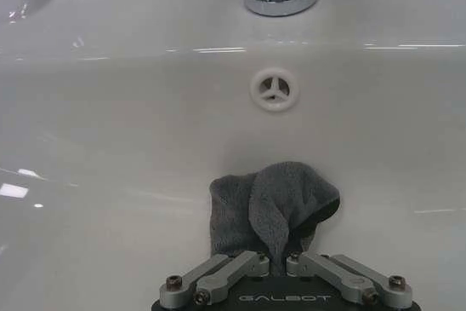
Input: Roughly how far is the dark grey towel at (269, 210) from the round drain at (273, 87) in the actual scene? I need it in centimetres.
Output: I get 7.2 centimetres.
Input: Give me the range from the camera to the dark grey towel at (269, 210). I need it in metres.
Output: Close to 0.186 metres.
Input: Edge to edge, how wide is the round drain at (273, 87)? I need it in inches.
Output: Roughly 1.1 inches.
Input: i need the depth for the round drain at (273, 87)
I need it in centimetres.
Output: 19.5 centimetres from the camera.
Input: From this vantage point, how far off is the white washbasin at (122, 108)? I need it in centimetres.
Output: Looks like 21.5 centimetres.
